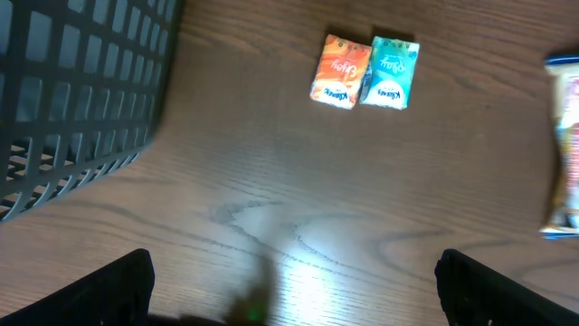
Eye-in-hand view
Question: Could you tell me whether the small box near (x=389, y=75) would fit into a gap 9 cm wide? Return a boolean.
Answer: True

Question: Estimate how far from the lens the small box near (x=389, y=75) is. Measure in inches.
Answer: About 12.8 in.

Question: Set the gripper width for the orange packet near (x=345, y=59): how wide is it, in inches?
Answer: About 2.0 in.

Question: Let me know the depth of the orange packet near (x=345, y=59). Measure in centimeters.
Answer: About 33.0 cm.

